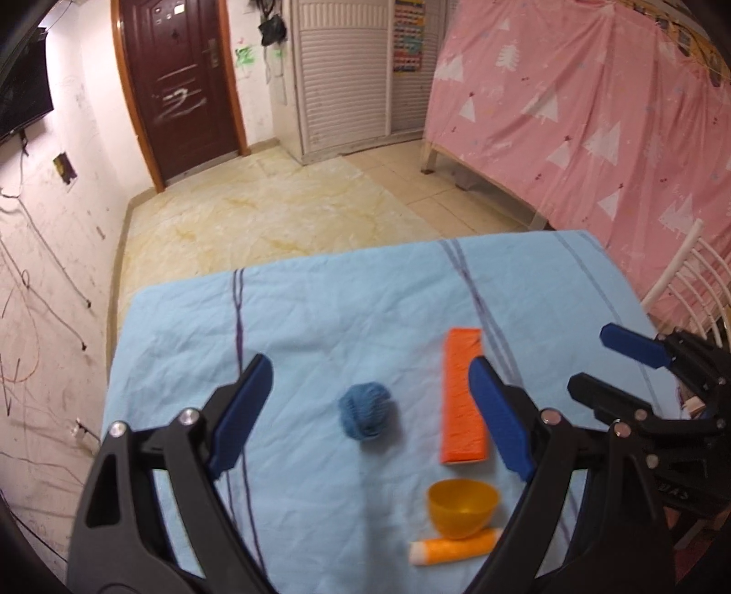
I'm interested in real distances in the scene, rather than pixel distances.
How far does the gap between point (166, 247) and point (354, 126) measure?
157.8 cm

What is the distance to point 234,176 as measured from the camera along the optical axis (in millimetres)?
1863

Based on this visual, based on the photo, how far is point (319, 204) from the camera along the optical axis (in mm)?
1586

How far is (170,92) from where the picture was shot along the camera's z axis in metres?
1.336

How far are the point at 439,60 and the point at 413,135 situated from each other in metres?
0.983

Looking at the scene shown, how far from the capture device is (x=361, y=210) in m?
1.550

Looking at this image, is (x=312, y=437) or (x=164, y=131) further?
(x=164, y=131)

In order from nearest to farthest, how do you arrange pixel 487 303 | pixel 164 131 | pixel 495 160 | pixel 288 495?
pixel 288 495
pixel 487 303
pixel 495 160
pixel 164 131

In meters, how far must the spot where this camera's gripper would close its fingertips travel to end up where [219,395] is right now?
0.071

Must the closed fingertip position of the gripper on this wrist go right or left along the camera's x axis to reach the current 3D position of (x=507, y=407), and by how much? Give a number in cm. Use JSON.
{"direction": "right", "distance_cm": 4.5}

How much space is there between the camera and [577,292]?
241 mm

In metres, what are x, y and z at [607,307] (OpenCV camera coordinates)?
(0.262, 0.020, 0.228)

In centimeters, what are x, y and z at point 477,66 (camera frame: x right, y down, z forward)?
(59.3, -122.3, 110.4)

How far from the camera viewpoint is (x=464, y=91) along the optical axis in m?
1.247

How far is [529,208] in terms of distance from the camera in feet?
4.206

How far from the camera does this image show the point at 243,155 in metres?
2.086

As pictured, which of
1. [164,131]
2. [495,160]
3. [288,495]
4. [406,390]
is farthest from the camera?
[164,131]

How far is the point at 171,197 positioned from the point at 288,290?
88.96 inches

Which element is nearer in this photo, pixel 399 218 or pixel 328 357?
pixel 328 357

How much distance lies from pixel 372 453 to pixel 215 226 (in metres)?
1.685

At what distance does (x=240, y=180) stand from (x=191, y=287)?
1.931 metres

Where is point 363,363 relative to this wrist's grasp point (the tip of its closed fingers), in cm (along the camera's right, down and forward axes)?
(-0.4, 1.8, 6.5)

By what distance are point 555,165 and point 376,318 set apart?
4.501 ft

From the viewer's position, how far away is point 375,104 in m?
1.833

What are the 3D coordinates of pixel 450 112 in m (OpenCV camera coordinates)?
(0.482, -1.055, 1.391)

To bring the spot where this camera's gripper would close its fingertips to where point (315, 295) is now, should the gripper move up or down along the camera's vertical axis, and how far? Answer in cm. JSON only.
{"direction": "up", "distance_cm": 3.0}
